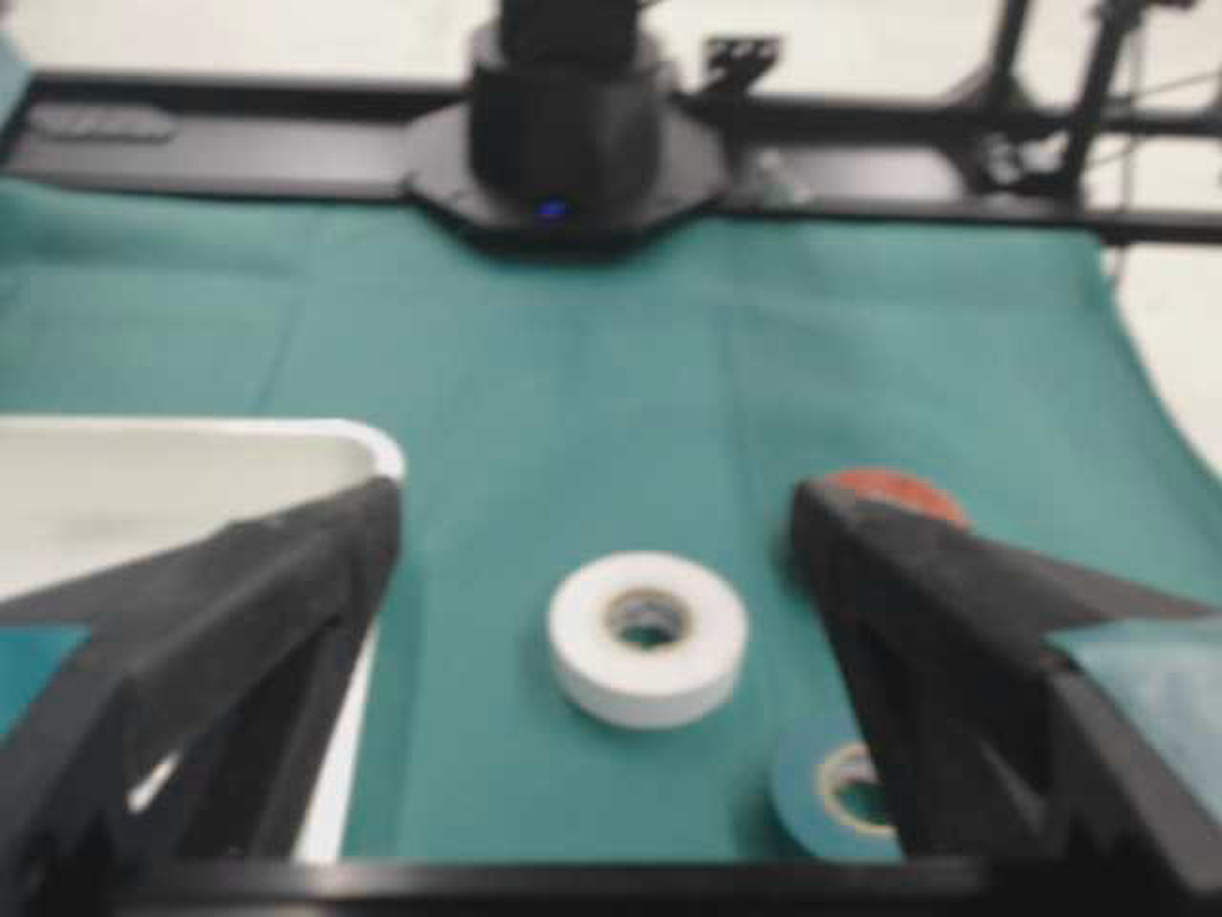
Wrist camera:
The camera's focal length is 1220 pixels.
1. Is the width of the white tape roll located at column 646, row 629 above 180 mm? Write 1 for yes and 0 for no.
0
